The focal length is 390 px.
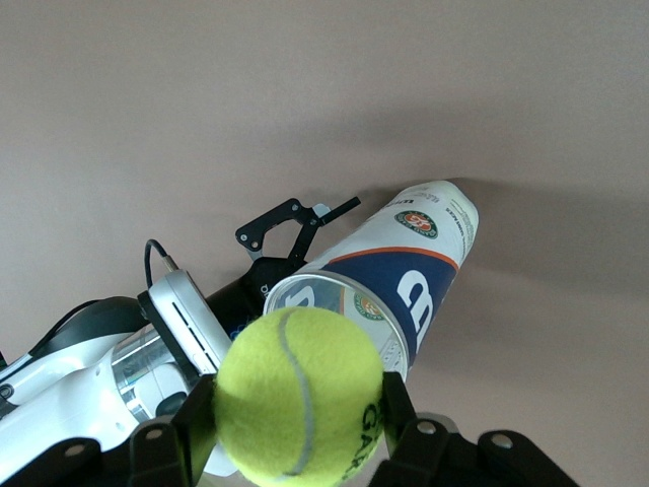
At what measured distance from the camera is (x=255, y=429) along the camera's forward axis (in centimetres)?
12.4

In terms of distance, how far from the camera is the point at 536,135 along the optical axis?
29.6 cm

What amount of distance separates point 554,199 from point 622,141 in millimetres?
57

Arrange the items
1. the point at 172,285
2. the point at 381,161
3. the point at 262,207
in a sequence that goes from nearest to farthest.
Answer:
the point at 172,285 → the point at 381,161 → the point at 262,207

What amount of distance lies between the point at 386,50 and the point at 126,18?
32.2 centimetres

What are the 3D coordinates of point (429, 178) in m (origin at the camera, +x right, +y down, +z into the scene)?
(0.091, -0.059, 0.347)

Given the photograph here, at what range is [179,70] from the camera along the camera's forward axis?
1.432 feet

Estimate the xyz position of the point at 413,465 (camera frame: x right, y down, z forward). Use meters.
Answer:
(0.020, 0.051, 0.091)

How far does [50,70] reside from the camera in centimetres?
54.8

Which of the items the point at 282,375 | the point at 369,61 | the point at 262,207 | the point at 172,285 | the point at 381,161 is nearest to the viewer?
the point at 282,375

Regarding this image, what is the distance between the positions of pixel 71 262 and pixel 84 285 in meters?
0.049

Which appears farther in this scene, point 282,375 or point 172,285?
point 172,285

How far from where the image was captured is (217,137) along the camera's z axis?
0.446m

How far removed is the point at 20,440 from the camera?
0.914ft

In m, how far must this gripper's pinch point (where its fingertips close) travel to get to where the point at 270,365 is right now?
0.040

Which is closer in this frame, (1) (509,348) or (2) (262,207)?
(1) (509,348)

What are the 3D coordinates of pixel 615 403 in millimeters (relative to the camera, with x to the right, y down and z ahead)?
(251, 138, 339)

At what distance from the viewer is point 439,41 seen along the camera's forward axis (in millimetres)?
304

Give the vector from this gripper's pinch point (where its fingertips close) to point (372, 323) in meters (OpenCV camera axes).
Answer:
(0.038, -0.014, 0.067)

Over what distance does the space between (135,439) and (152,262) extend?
52.6 cm

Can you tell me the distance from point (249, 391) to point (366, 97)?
0.949 feet

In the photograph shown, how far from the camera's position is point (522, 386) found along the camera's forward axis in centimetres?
37.5

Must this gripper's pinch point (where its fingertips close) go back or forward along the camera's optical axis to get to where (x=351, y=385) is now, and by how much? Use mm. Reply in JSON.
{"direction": "back", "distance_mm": 34}

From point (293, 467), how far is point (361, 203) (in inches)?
11.50

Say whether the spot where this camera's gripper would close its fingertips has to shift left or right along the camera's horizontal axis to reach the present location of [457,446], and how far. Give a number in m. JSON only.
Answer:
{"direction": "right", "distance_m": 0.048}

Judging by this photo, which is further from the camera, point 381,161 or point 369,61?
point 381,161

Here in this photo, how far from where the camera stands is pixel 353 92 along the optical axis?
1.153 feet
